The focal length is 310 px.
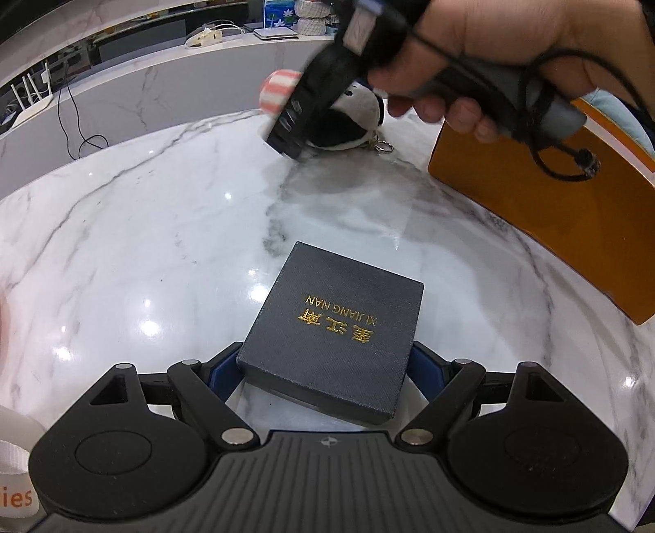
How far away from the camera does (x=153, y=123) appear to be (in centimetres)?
91.8

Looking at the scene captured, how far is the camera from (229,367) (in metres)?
0.120

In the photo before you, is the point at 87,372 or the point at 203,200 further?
the point at 203,200

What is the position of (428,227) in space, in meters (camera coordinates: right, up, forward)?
(0.079, 0.037, 0.230)

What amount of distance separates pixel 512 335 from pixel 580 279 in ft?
0.407

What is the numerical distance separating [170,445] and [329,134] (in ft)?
0.778

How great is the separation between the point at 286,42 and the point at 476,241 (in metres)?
1.100

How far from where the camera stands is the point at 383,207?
23.8 centimetres

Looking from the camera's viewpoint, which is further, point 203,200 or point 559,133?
point 203,200

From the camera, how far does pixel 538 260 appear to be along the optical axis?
225 mm

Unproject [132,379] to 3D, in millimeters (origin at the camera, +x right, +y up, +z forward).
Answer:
(-62, -33, 77)

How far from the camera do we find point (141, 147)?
0.887ft

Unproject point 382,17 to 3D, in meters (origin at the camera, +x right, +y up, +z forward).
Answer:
(0.027, 0.131, 0.113)

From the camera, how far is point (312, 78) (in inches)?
6.12

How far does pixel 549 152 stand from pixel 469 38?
0.125 meters

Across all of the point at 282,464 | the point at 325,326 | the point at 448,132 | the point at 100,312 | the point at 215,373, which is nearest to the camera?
the point at 282,464

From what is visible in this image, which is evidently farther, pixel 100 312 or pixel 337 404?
pixel 100 312

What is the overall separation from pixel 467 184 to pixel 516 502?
0.863 ft

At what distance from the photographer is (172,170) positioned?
0.814 feet

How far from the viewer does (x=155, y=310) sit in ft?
0.558

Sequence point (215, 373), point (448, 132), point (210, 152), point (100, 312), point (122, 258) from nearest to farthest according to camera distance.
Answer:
point (215, 373) < point (100, 312) < point (122, 258) < point (448, 132) < point (210, 152)

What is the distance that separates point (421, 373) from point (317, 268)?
70mm

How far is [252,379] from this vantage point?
0.140 meters
